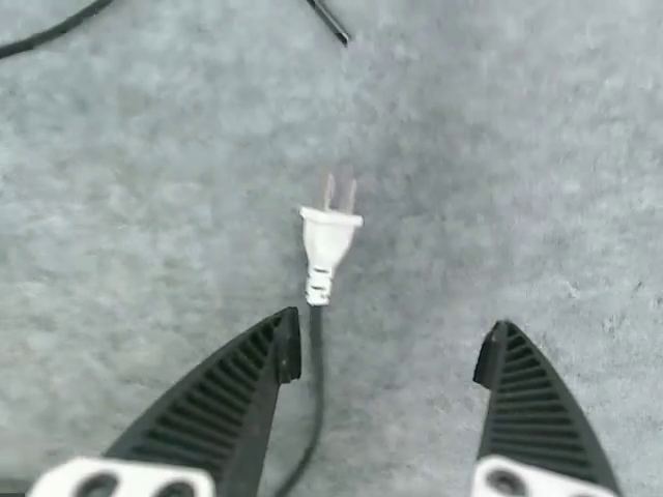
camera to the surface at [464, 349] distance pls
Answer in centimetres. Roughly 21.3 cm
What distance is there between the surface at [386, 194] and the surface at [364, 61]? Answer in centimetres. Roughly 5.7 cm
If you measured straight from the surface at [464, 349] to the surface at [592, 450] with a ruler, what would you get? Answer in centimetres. Roughly 13.3 cm
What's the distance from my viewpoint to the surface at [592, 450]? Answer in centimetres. Roughly 8.1 cm
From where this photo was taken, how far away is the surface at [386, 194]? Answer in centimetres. Roughly 20.3 cm
